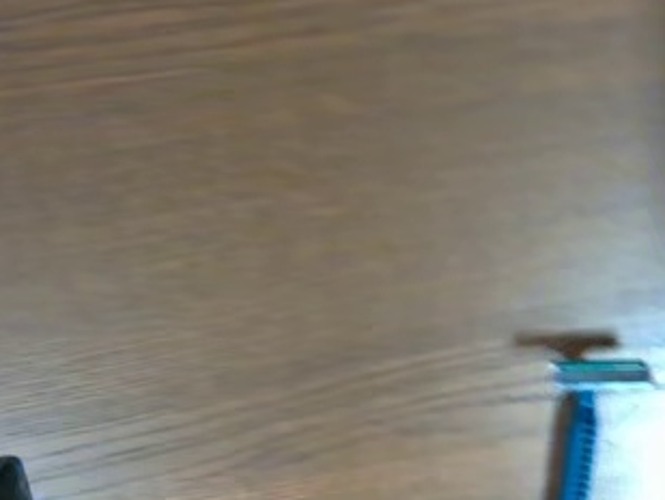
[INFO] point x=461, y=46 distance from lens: 26.3 cm.
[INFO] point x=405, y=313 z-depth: 29.1 cm.
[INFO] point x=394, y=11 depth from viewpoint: 25.9 cm.
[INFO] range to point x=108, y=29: 25.8 cm.
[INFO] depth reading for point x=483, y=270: 28.7 cm.
